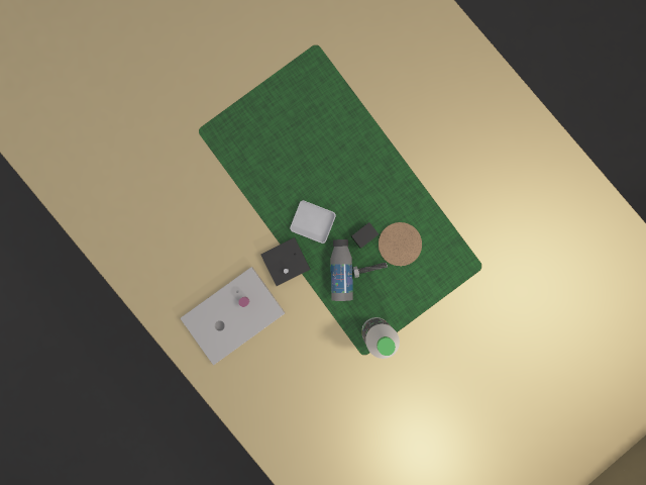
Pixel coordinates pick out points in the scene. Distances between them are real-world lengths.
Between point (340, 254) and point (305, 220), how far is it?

about 10.4 cm

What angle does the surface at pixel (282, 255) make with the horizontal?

about 0°

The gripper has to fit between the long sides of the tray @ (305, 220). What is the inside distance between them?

about 6.3 cm

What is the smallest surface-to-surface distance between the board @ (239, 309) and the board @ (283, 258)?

about 1.8 cm

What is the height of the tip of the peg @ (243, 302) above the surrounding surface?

about 1.7 cm

